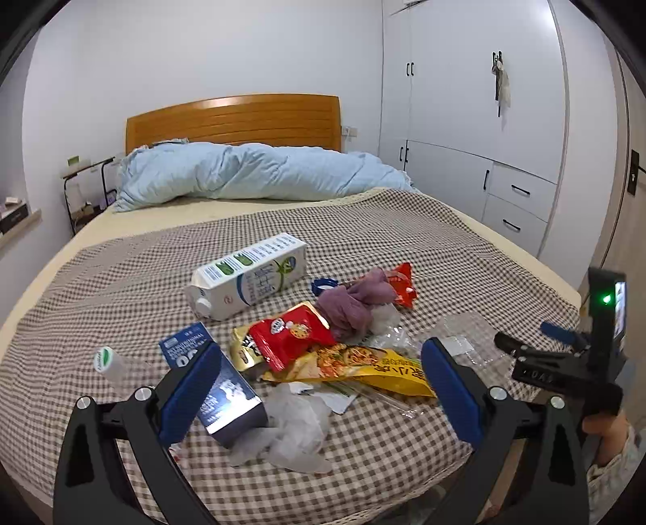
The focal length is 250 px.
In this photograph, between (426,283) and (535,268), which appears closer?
(426,283)

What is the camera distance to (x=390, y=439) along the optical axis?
220 mm

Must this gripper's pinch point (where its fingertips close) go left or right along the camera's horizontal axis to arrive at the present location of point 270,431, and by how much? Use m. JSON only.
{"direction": "left", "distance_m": 0.050}

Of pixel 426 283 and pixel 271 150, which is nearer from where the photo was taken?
pixel 426 283

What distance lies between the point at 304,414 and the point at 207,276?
0.262m

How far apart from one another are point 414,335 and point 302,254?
247mm

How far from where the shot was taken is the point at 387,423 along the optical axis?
0.235 meters

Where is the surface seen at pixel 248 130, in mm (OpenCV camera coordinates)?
(-563, -1104, 1638)

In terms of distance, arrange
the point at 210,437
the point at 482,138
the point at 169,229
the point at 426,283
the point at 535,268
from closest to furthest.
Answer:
the point at 210,437 < the point at 426,283 < the point at 535,268 < the point at 169,229 < the point at 482,138

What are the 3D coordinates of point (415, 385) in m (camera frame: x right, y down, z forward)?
(0.104, 0.123, 0.241)

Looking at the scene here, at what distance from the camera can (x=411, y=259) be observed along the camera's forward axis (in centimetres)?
55.8

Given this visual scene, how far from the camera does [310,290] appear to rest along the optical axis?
46.0 cm

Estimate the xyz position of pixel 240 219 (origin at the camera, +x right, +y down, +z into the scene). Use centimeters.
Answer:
(-26.5, -17.6, 77.0)

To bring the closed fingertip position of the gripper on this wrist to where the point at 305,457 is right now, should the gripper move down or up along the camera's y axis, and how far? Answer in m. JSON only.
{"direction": "down", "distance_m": 0.139}

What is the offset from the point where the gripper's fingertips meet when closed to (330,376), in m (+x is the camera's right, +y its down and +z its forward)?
(0.010, 0.078, 0.126)

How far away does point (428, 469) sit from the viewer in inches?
7.49

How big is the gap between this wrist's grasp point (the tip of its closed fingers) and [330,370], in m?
0.150

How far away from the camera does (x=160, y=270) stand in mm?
499

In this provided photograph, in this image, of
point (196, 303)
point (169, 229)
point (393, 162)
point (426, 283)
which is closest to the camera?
point (196, 303)

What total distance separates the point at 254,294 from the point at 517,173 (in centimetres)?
137.1

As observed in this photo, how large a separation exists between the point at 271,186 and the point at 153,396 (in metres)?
0.918

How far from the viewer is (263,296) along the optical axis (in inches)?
17.02

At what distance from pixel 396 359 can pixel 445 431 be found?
0.112 metres

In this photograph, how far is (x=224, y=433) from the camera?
0.593 ft

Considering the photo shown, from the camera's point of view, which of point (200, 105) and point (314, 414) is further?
point (200, 105)

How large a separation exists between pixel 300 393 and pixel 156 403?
8.76 inches

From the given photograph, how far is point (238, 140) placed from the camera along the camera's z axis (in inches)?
64.92
